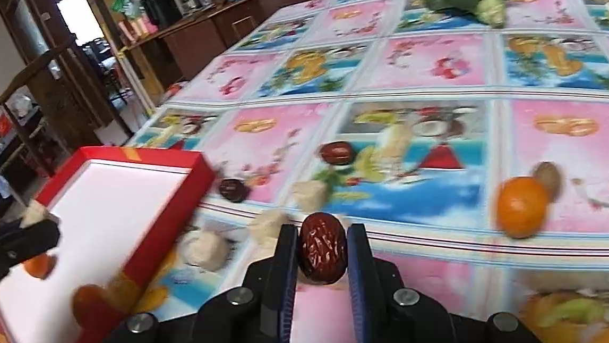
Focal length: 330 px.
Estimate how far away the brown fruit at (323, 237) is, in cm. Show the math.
Actual span ≈ 2.6 cm
Opposite edges: (323, 212), (323, 283)
Span in pixels = 283 - 212 = 71 px
Distance from the camera = focal length * actual span / span in pixels = 330 * 2.6 / 71 = 12.1 cm
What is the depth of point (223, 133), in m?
0.331
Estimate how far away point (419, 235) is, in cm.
16.8
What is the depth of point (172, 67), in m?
1.982
